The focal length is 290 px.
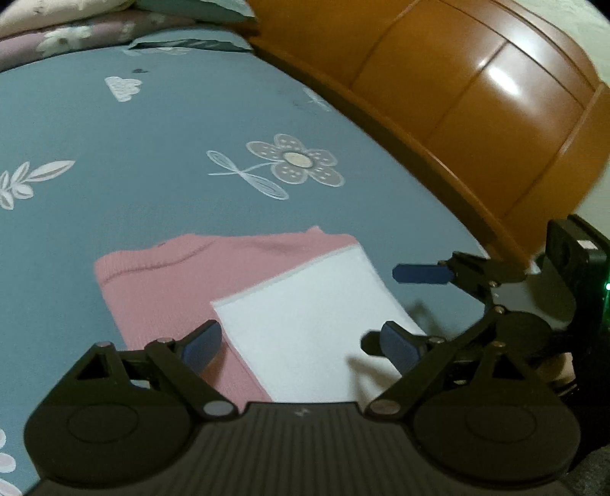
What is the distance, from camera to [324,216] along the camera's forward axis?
38.2cm

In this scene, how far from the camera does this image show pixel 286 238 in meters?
0.267

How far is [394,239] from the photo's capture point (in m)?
0.423

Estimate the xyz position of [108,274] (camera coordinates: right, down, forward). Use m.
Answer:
(-0.144, 0.013, 0.176)

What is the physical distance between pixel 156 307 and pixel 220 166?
0.788 ft

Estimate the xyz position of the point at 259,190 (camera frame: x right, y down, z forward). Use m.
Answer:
(-0.055, -0.087, 0.359)

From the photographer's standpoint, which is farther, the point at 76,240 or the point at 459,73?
the point at 459,73

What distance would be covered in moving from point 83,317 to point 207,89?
511 millimetres

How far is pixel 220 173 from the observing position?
349 millimetres

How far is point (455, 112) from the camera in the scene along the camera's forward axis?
0.523m

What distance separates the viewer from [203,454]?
0.141 ft

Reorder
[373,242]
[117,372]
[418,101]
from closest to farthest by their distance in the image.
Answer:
[117,372] < [373,242] < [418,101]

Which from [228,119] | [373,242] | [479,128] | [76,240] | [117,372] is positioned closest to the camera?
[117,372]

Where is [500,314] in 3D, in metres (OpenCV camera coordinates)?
(0.135, 0.038, 0.155)

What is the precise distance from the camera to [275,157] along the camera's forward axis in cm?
42.9

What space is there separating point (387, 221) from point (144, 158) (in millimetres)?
372

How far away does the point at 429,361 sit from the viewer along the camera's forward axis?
8.2 cm

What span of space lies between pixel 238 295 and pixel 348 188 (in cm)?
31.7

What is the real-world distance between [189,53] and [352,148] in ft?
1.785

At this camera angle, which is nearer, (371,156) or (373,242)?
(373,242)

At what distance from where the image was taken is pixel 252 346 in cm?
18.4

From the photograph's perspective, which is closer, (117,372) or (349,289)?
(117,372)

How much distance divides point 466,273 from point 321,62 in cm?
74.8
